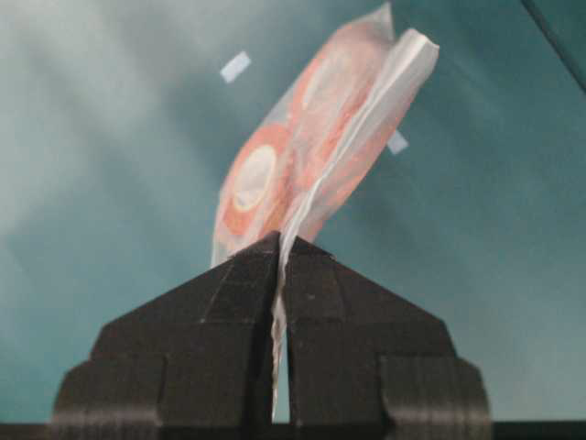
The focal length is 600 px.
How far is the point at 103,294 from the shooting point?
1.240 ft

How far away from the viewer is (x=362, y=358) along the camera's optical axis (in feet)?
0.262

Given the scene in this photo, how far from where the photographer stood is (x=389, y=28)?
0.298m

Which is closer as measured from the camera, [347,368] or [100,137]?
[347,368]

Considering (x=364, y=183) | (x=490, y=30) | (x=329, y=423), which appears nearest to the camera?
(x=329, y=423)

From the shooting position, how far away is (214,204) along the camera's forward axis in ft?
1.131

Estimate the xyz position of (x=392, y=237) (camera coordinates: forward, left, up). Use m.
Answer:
(0.316, -0.055, -0.005)

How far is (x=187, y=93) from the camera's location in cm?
33.9

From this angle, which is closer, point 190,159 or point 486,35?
point 486,35

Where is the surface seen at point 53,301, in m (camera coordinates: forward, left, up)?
(0.390, 0.155, -0.047)

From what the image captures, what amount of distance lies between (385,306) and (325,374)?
0.022m

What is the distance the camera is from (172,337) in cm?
8.6

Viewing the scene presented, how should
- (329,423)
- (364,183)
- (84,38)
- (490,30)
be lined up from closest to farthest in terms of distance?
(329,423) < (490,30) < (364,183) < (84,38)

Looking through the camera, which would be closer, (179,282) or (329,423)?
(329,423)

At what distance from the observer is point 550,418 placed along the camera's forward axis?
30.5 centimetres

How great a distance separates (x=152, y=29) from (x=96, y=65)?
43 millimetres

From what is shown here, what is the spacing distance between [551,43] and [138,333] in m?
0.261

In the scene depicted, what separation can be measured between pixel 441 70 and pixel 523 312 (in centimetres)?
12.9

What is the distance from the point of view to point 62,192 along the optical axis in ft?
1.231

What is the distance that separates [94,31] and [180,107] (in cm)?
7.1

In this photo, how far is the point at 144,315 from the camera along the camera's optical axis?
0.094 metres

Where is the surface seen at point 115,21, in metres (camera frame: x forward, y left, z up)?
(0.345, 0.101, 0.120)

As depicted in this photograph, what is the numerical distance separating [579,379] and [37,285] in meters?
0.327
